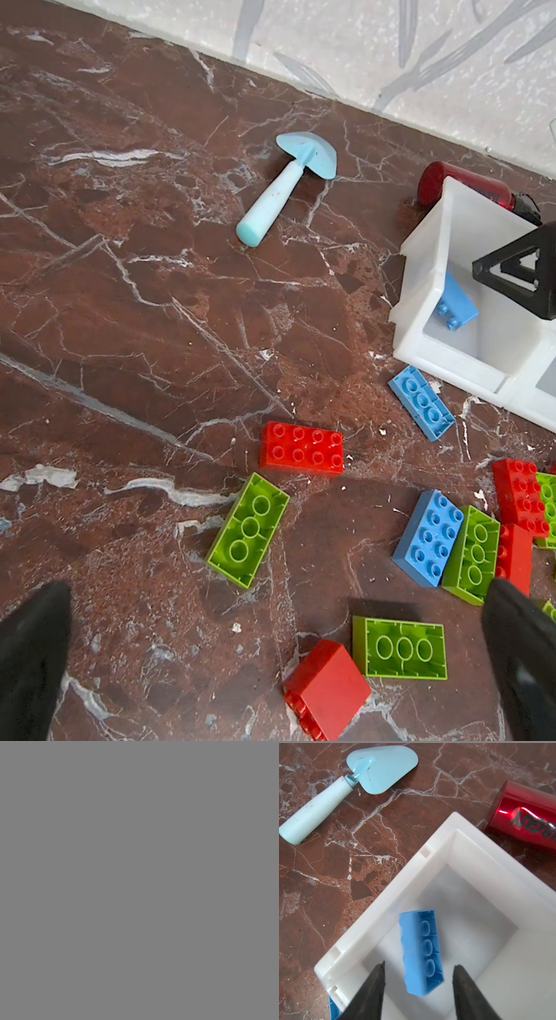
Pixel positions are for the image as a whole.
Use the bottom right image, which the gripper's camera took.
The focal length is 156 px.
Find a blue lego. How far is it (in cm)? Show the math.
Pixel: (421, 951)
Opposite edges: (403, 955), (440, 951)
Apparent size = sqrt((440 - 403)**2 + (955 - 951)**2) = 37 px
Actual size ~ 3.2 cm
Distance = focal length * actual size / apparent size = 156 * 3.2 / 37 = 13.5 cm
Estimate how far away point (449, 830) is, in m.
0.11
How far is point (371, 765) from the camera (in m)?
0.19
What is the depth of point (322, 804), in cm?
18.8
